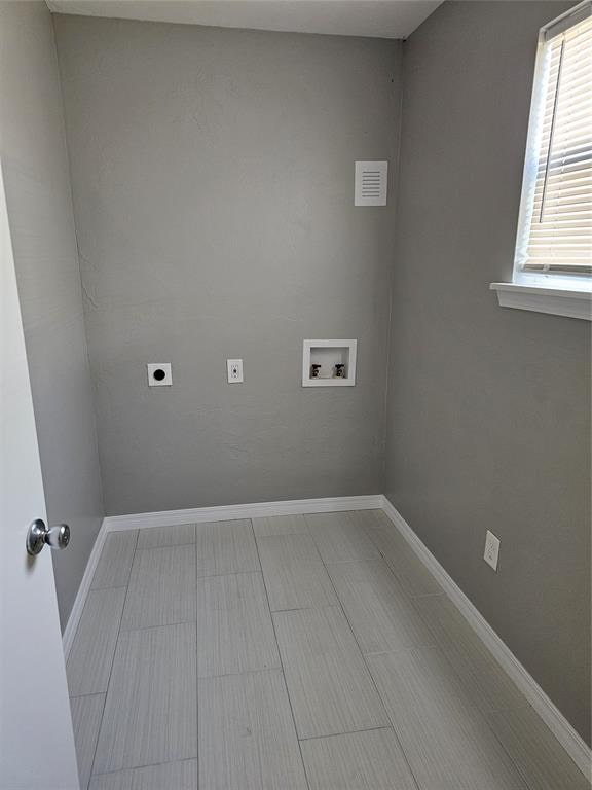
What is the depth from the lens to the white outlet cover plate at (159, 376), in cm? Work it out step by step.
Opposite edges: (147, 374), (172, 374)
Physical span parallel to the image plane ≈ 12.1 cm
Span in pixels = 172 - 147 = 25 px
Focal length ≈ 490 px
Depth = focal length * physical span / span in pixels = 490 * 12.1 / 25 = 237.2 cm
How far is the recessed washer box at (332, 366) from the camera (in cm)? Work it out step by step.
Opposite edges: (302, 363), (356, 363)
Physical span parallel to the image plane ≈ 28.3 cm
Span in pixels = 356 - 302 = 54 px
Depth = focal length * physical span / span in pixels = 490 * 28.3 / 54 = 256.8 cm
